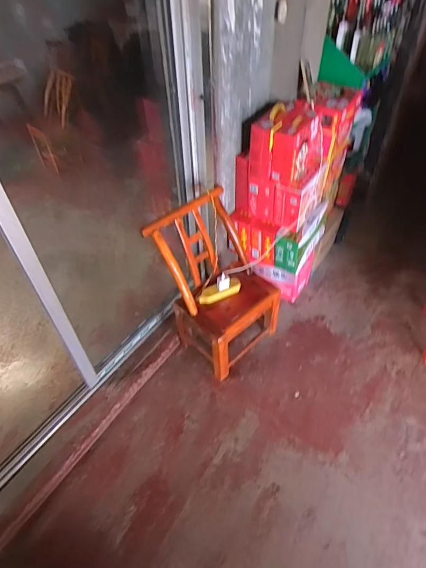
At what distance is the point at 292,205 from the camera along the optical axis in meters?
1.40

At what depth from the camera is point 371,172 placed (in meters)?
2.09

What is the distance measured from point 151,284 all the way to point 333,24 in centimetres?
143.2

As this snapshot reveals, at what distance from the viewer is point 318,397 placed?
1472 millimetres

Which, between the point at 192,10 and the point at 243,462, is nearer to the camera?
the point at 192,10

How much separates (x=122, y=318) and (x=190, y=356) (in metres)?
0.51

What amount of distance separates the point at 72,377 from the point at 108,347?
0.23 metres

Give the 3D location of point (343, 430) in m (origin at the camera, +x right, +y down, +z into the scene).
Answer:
(0.511, 0.574, 1.389)

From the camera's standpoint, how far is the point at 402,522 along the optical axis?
3.803ft

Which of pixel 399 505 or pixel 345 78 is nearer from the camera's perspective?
pixel 399 505

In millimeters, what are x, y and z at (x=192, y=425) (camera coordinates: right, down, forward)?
(-84, 568, 1420)

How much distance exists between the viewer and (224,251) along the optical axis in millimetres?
1680

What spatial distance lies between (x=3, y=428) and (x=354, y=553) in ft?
4.72

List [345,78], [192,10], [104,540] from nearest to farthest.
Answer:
[192,10] < [104,540] < [345,78]

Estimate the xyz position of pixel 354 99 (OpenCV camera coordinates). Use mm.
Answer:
(555, -721, 1384)

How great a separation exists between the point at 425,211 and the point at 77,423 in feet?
7.31

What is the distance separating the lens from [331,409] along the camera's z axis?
144.2cm

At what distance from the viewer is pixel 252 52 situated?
3.948 feet

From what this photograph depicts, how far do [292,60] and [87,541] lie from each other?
1818mm

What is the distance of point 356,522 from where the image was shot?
1159 millimetres

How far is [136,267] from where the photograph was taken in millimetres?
2187

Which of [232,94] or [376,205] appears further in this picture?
[376,205]

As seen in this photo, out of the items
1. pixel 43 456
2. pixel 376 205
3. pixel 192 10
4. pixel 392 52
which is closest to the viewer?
pixel 192 10
